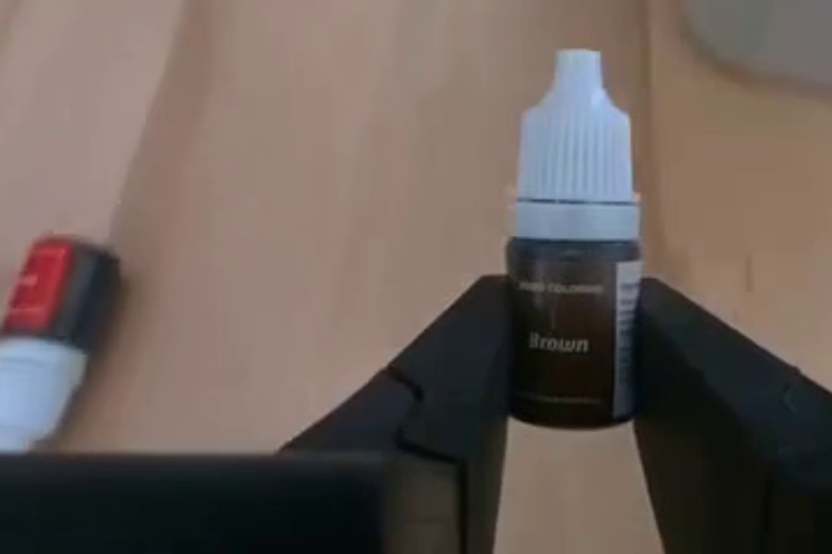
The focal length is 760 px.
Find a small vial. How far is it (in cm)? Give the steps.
Pixel: (575, 207)
Opposite edges: (573, 52), (573, 427)
Size in pixels = 427 − 52 = 375 px
Physical size ≈ 4.9 cm
Depth = focal length × physical size ÷ size in pixels = 760 × 4.9 ÷ 375 = 9.9 cm
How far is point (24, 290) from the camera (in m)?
0.160
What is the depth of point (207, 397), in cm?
16.8
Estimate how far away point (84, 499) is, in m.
0.034
